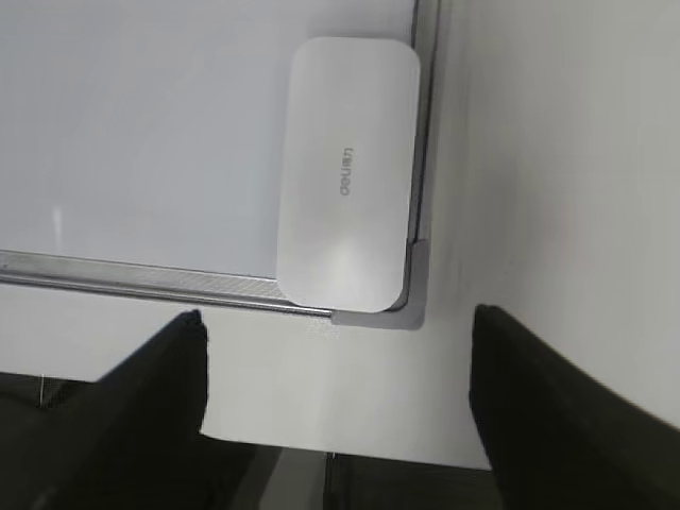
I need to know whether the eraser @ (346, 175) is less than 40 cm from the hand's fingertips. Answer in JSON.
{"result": true}
